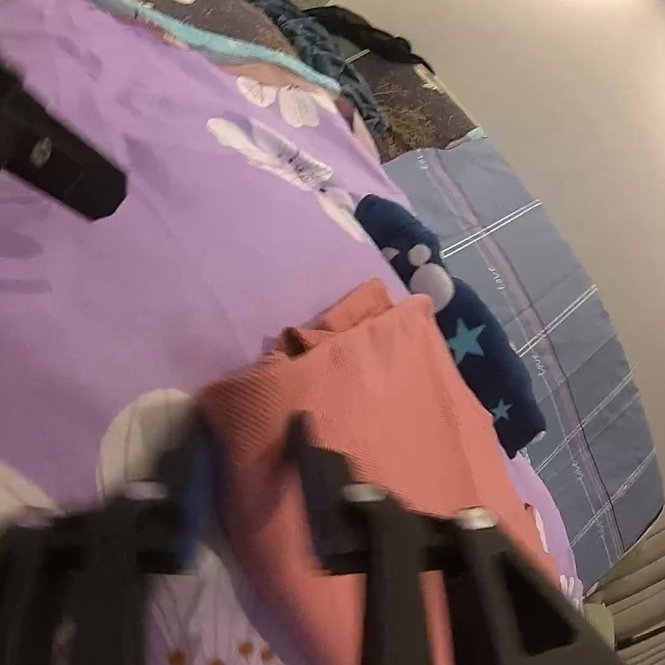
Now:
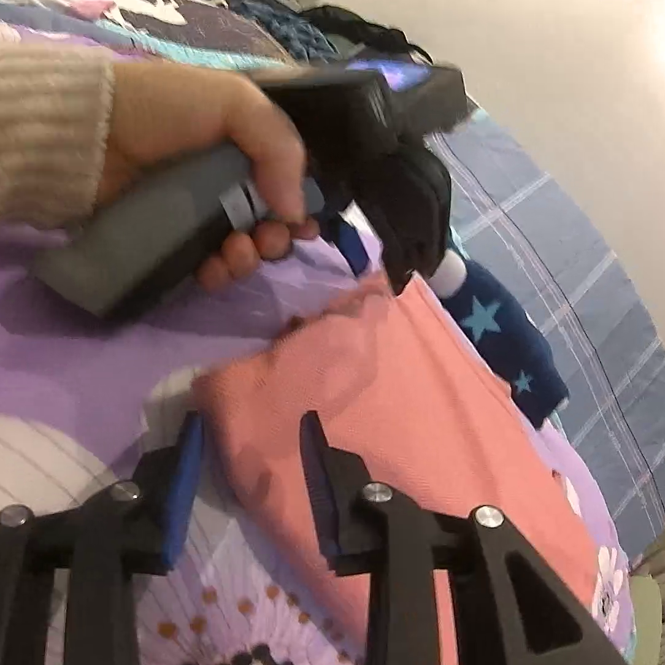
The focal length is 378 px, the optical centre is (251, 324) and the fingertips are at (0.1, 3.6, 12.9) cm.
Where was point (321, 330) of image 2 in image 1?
[316, 341]
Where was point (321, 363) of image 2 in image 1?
[315, 376]
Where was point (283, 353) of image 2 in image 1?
[279, 365]
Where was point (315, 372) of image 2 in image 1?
[309, 385]
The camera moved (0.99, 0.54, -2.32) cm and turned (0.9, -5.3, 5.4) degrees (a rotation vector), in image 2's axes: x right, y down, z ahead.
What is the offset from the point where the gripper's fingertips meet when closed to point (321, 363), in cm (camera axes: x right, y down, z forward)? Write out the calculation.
In image 1: (315, 376)
Lens distortion: small
Without the rotation = (315, 376) rotated by (-0.9, 5.3, -5.4) degrees = (357, 375)
Shift in x = 357 - 321 = 36 px
Pixels from centre = 357 - 251 = 106 px
Depth = (focal length * move right - pixels from centre * move ahead) / shift = (378 * 0.99 - 106 * (-2.32)) / 36 = (374.22 - (-245.92)) / 36 = 620.14 / 36 = 17.2 cm
Right of the camera = (x - centre x) * depth / focal length = (321 - 251) * 17.2 / 378 = 3.2 cm
Down from the camera = (y - centre y) * depth / focal length = (363 - 324) * 17.2 / 378 = 1.8 cm
From the fingertips = (right, down, depth) - fingertips = (3.2, 1.8, 17.2) - (0.1, 3.6, 12.9) = (3.1, -1.8, 4.3) cm
If I closed now, would that point be between the fingertips? no
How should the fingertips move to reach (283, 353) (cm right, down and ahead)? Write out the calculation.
In image 1: (279, 365)
Lens distortion: small
Without the rotation = (279, 365) rotated by (-0.9, 5.3, -5.4) degrees = (319, 367)
Shift in x = 319 - 283 = 36 px
Pixels from centre = 319 - 251 = 68 px
Depth = (focal length * move right - pixels from centre * move ahead) / shift = (378 * 0.99 - 68 * (-2.32)) / 36 = (374.22 - (-157.76)) / 36 = 531.98 / 36 = 14.8 cm
Right of the camera = (x - centre x) * depth / focal length = (283 - 251) * 14.8 / 378 = 1.3 cm
Down from the camera = (y - centre y) * depth / focal length = (353 - 324) * 14.8 / 378 = 1.1 cm
From the fingertips = (right, down, depth) - fingertips = (1.3, 1.1, 14.8) - (0.1, 3.6, 12.9) = (1.2, -2.5, 1.9) cm
If I closed now, would that point be between the fingertips? no
